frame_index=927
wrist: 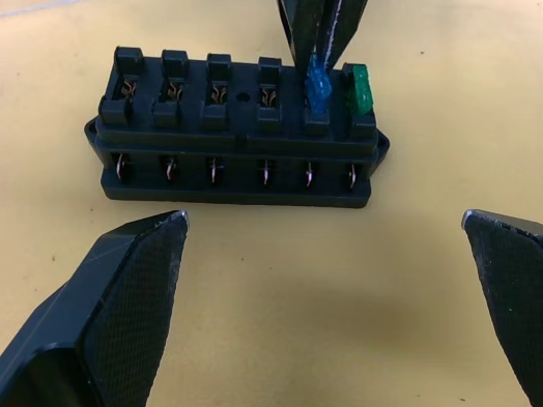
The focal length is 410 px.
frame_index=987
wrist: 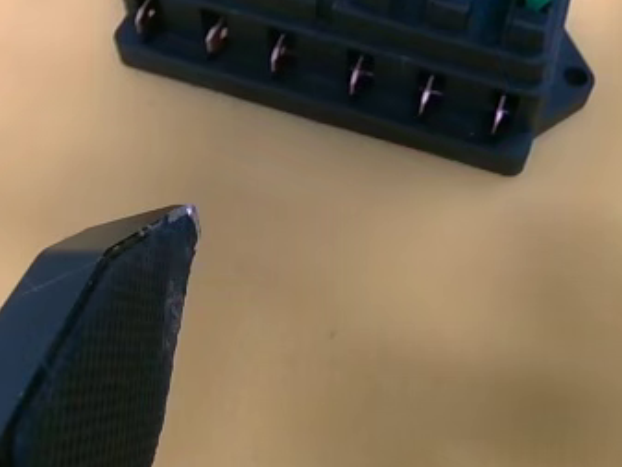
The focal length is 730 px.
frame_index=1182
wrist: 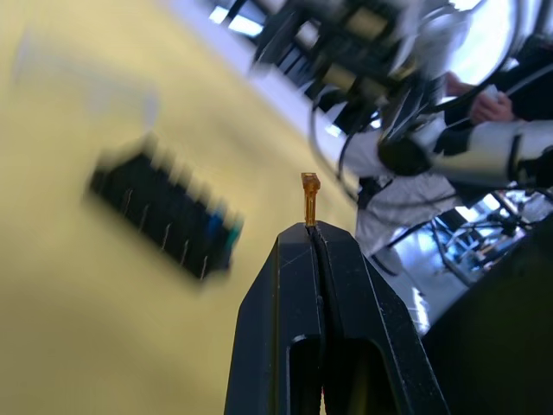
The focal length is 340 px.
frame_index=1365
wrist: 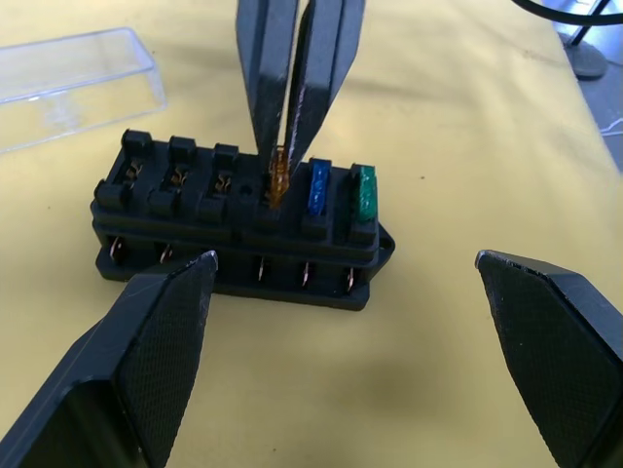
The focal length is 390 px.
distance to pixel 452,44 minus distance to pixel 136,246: 0.118 metres.
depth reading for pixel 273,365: 0.121 metres.
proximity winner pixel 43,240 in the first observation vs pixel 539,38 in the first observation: Pixel 43,240 in the first observation.
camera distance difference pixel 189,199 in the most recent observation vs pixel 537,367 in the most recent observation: 0.048 metres.
